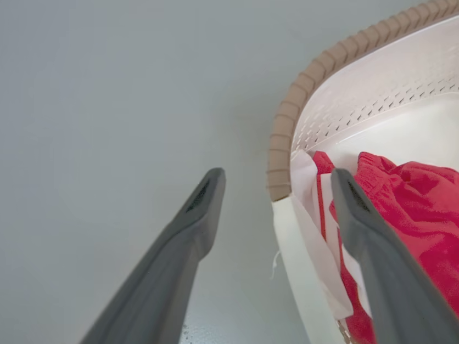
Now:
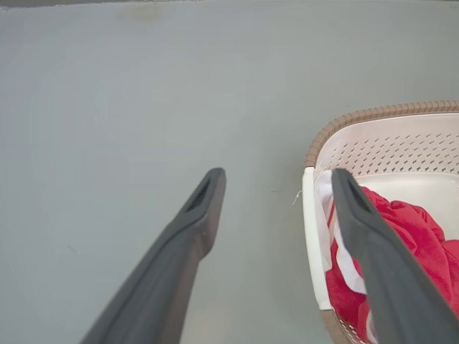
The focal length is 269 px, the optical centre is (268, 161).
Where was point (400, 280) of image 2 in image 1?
on the gripper
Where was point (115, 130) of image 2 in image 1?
out of view
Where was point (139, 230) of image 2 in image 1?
[29, 170]
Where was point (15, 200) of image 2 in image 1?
out of view
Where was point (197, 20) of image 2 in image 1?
out of view
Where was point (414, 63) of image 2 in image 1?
out of view
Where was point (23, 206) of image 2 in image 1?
out of view
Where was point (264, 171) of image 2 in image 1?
[217, 88]
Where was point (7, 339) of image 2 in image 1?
out of view
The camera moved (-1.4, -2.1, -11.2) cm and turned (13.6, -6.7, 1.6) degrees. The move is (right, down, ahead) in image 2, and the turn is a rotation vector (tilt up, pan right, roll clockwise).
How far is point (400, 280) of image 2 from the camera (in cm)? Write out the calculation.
In image 1: it moves with the camera, so can't triangulate
Depth ≈ 6.4 cm
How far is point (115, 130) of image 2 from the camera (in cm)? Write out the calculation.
In image 1: out of view, so can't triangulate
Depth ≈ 42.8 cm
